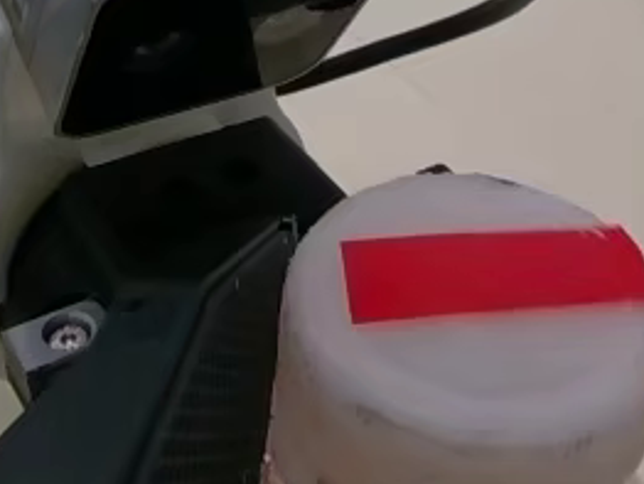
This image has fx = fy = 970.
> From this vantage point, how far off is the surface at (301,60)?
0.152 metres.
> From this vantage point, how far off is the white-and-red cap at (478,374)?
0.094 metres.
> From this vantage point, how far off is the surface at (84,293)?
0.154 metres.
> From this vantage point, how far off is the surface at (249,288)?
0.090 metres.
> From this vantage point, how far off is the surface at (215,303)?
0.082 metres.
